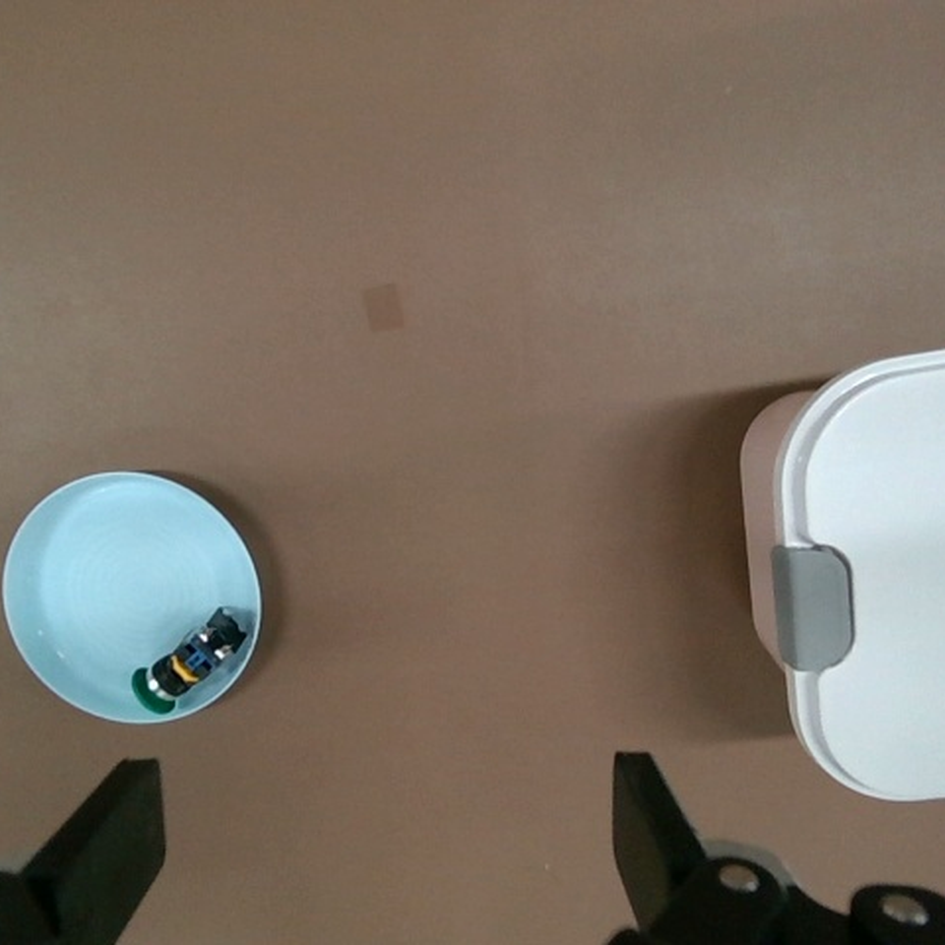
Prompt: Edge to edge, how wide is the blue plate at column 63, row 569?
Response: roughly 18.8 centimetres

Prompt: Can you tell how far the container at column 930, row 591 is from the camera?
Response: roughly 38.1 centimetres

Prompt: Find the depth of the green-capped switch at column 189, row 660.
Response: roughly 52.3 centimetres

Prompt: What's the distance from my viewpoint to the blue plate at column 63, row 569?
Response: roughly 55.5 centimetres

